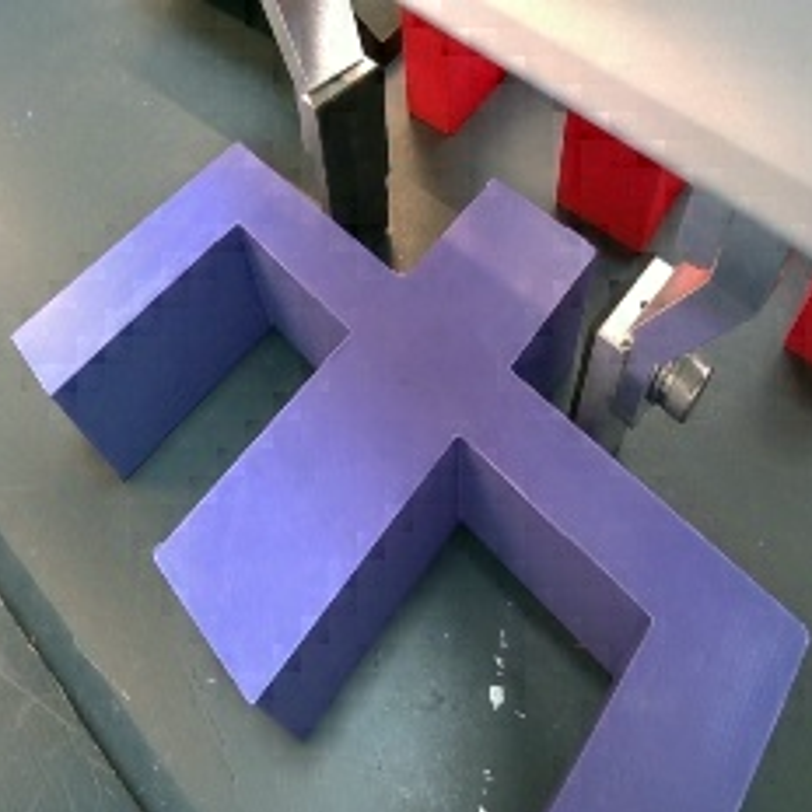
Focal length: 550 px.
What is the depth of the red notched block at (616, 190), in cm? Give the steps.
Real size: about 3.2 cm
Edges: (561, 156), (659, 216)
Size in pixels = sqrt((659 - 561)^2 + (216 - 156)^2) = 115 px
Distance from the camera = focal length * real size / size in pixels = 550 * 3.2 / 115 = 15.3 cm
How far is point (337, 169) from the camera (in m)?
0.16
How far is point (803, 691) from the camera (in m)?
0.11
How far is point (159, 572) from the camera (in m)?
0.13
